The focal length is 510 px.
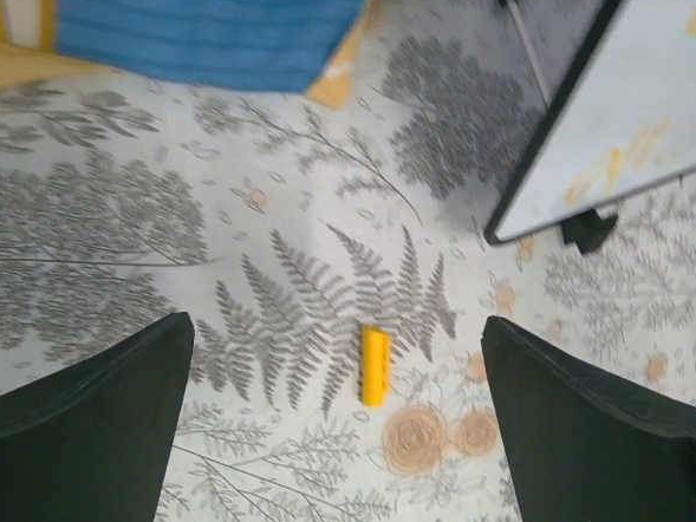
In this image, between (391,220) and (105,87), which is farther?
(391,220)

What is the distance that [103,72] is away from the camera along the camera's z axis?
231 millimetres

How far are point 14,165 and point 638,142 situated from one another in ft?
0.94

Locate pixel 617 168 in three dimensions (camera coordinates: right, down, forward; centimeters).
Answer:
(13.8, -4.8, 25.9)

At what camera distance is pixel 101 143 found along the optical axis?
0.760 feet

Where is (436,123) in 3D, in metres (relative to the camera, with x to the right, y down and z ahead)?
(0.050, -0.078, 0.287)

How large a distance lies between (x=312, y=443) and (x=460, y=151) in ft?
0.59

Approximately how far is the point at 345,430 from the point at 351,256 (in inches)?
3.66

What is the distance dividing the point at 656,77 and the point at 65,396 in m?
0.23

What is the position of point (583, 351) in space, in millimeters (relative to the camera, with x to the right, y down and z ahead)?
(150, 58, 322)

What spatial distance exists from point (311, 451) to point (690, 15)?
0.25 metres

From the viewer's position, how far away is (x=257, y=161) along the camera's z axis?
25.4 cm

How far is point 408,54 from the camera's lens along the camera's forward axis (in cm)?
28.1

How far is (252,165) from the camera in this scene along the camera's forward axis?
254 mm

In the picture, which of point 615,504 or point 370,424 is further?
point 370,424

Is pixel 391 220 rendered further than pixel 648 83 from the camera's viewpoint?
Yes

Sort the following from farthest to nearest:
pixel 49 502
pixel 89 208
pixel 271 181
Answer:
pixel 271 181 → pixel 89 208 → pixel 49 502

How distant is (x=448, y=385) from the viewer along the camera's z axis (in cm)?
29.1

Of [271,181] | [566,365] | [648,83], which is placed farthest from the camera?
[271,181]

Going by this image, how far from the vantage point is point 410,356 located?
0.929ft

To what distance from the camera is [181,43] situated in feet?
0.75

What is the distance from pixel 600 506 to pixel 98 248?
0.725ft

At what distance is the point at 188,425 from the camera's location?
246 mm
